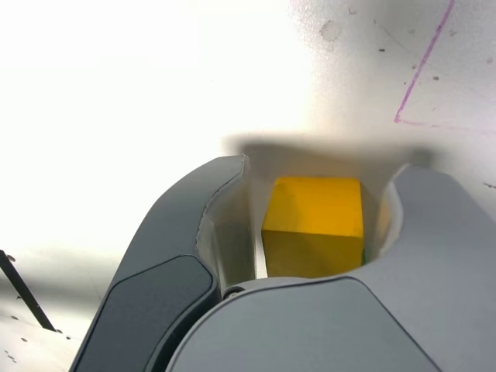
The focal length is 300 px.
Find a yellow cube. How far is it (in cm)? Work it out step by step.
Location: (312, 230)
Edge pixels: (263, 227), (363, 227)
Size in pixels = 363 − 263 = 100 px
Real size ≈ 3.9 cm
Depth = focal length × real size / size in pixels = 300 × 3.9 / 100 = 11.7 cm
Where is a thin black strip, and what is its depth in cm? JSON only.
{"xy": [12, 275], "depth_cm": 30.5}
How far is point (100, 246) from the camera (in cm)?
23.5
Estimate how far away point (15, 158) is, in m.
0.20
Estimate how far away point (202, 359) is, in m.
0.05
